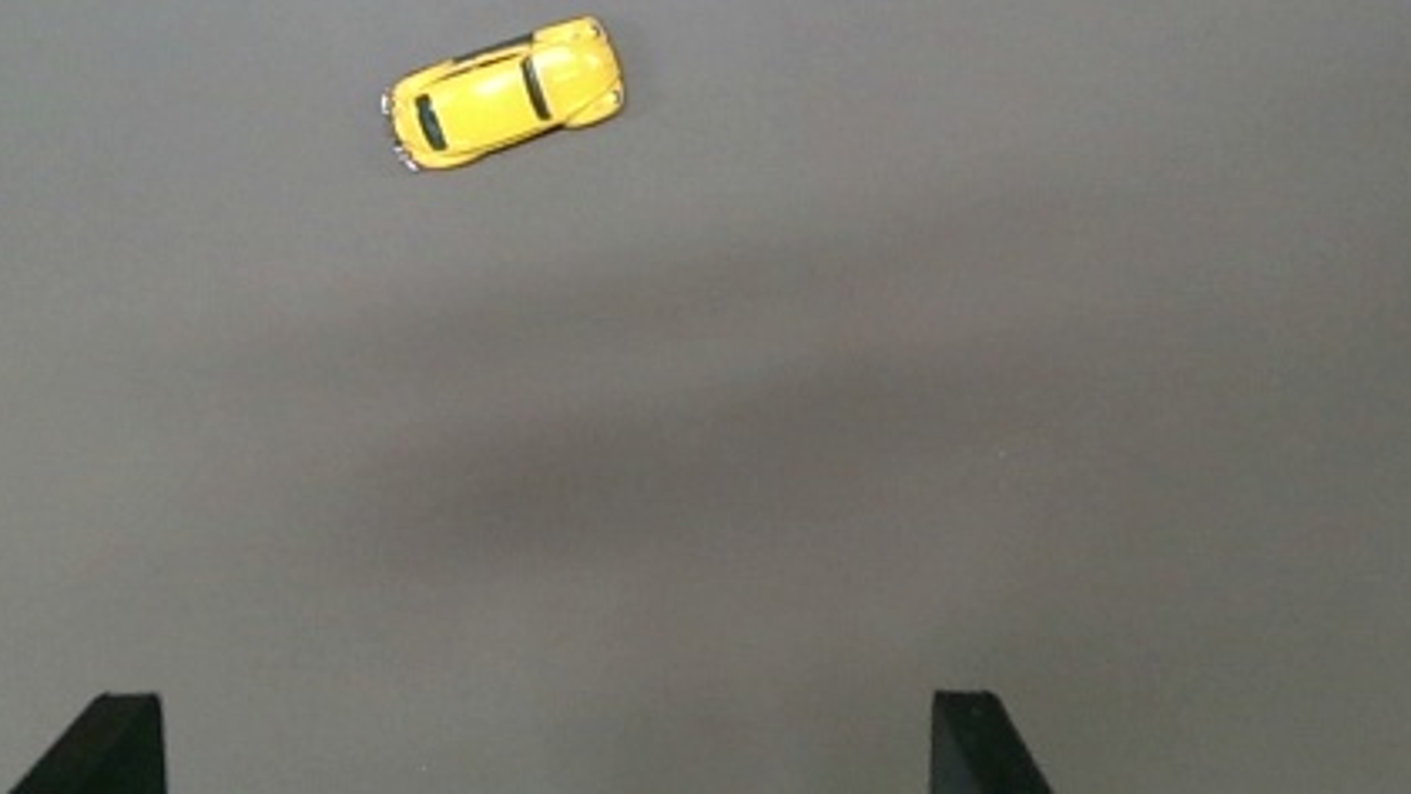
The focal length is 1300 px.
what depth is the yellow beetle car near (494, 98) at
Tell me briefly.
From the viewpoint of this photo, the yellow beetle car near (494, 98) is 58 cm away.
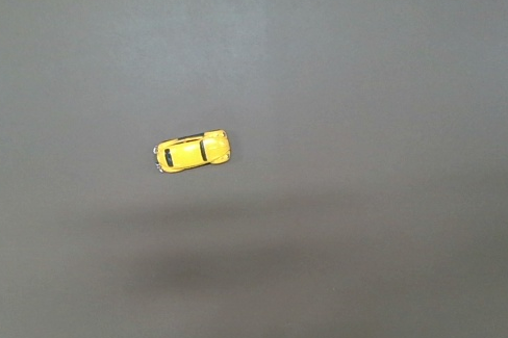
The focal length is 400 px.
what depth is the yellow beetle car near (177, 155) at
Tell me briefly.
From the viewpoint of this photo, the yellow beetle car near (177, 155) is 57 cm away.
